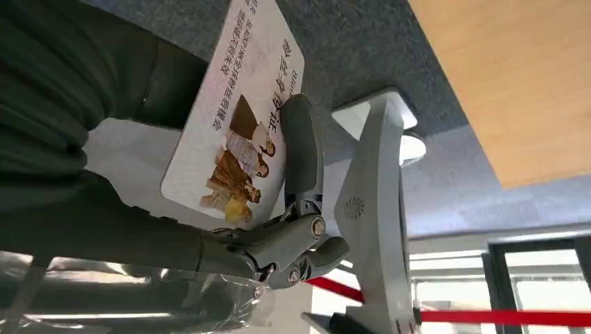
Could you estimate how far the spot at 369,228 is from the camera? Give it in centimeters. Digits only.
101.4
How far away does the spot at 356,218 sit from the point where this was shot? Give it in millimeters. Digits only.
1065
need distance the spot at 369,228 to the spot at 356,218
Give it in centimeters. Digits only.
6.7
